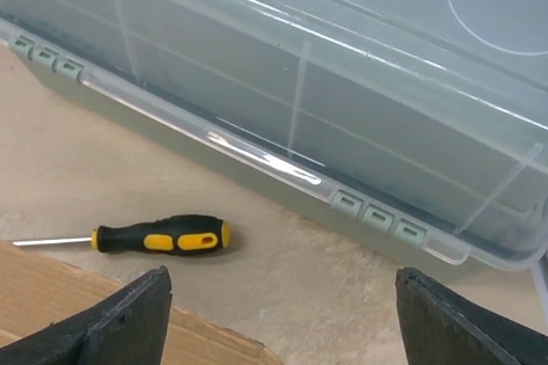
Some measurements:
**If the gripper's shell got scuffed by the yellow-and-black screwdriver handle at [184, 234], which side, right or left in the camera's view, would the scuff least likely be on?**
right

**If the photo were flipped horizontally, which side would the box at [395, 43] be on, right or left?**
left

